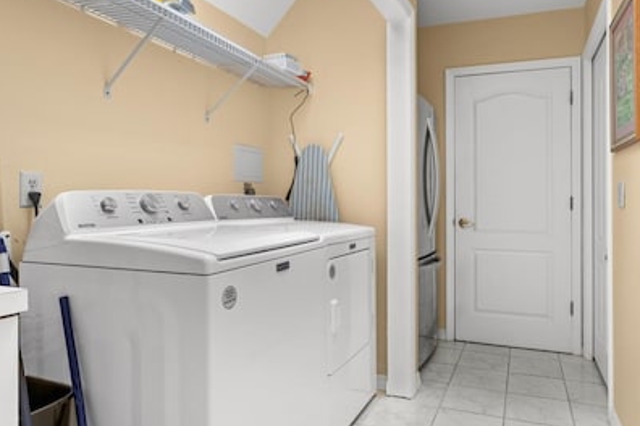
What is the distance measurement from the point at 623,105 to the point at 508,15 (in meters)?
1.88

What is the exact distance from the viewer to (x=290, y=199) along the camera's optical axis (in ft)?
9.48

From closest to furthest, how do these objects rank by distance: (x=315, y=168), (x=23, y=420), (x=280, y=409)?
(x=23, y=420)
(x=280, y=409)
(x=315, y=168)

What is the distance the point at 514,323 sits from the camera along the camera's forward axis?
353 centimetres

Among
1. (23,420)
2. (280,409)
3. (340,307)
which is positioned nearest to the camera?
(23,420)

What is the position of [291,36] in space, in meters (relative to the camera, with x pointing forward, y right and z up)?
(2.99, -0.16, 1.04)

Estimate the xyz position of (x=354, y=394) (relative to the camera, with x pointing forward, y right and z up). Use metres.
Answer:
(2.33, 0.18, -0.90)

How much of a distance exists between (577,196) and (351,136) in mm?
1756

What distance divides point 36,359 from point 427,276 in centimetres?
231

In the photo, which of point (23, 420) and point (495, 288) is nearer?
point (23, 420)

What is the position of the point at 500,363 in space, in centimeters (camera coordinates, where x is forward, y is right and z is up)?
(317, 123, -103)

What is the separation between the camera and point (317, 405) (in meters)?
1.77

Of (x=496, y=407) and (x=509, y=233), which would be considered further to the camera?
(x=509, y=233)

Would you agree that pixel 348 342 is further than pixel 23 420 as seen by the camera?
Yes

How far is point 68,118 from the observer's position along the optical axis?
5.87 ft

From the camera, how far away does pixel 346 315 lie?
7.35ft

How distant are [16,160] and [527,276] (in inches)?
126

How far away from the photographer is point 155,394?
1.27 metres

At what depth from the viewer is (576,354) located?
332cm

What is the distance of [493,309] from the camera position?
11.8 ft

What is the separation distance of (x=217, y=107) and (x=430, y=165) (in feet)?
4.90

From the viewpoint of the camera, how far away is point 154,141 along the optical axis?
7.11 feet

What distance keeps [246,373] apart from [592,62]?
308 cm
